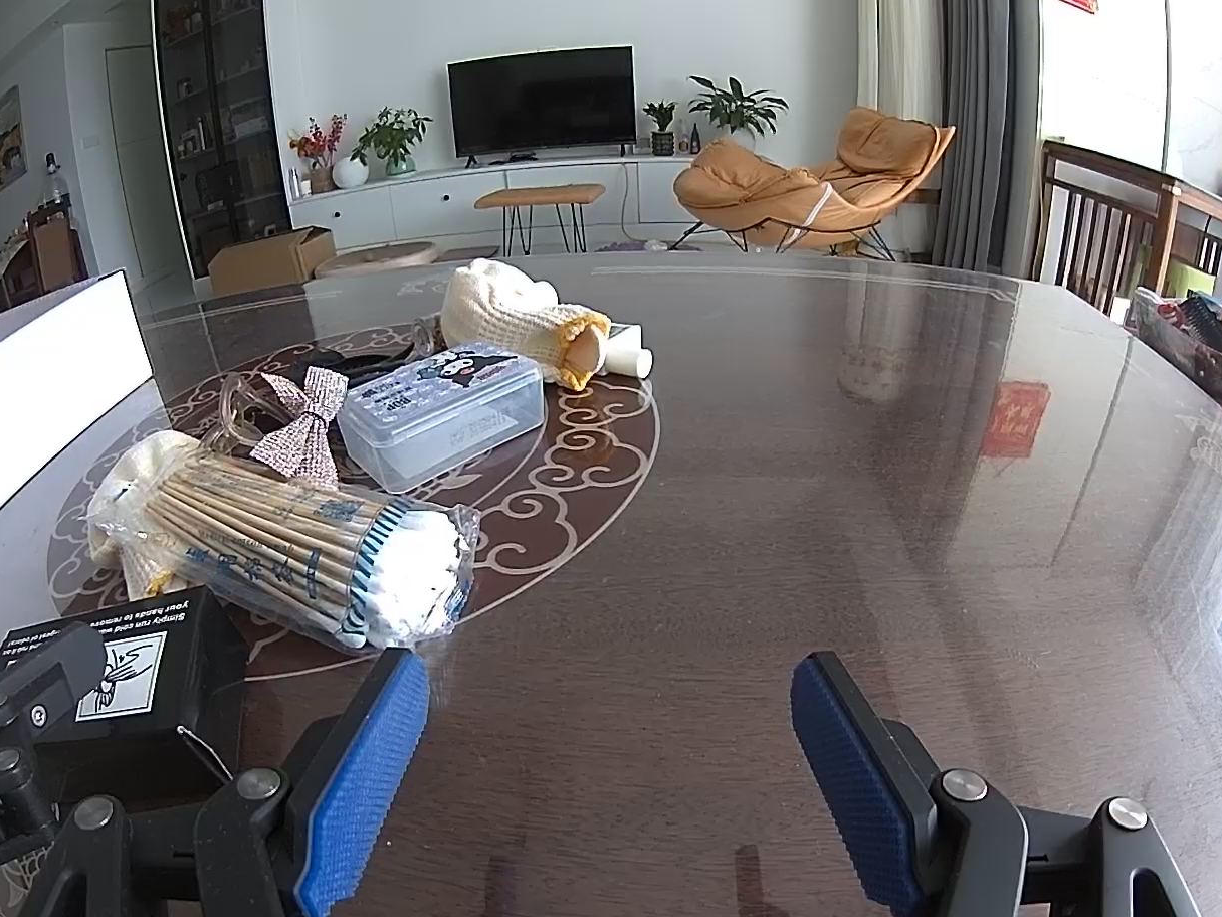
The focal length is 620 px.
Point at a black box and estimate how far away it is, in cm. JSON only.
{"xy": [177, 658], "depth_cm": 14.6}
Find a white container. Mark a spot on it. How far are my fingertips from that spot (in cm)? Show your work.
Where the fingertips would meet: pixel (607, 668), depth ≈ 12.9 cm
White container: pixel (455, 403), depth ≈ 27.0 cm
Ahead = object depth - fingertip depth = 27.0 - 12.9 = 14.1 cm
Right of the fingertips ≈ -6.7 cm
Down from the fingertips ≈ -7.8 cm
Distance = √(ahead² + right² + down²) = √(14.1² + (-6.7)² + (-7.8)²) = 17.5 cm
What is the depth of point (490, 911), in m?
0.12
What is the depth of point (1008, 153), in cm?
177.0
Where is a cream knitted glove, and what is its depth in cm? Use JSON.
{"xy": [489, 304], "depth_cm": 31.9}
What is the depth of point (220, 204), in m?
2.79
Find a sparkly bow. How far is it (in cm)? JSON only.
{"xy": [299, 448], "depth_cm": 23.2}
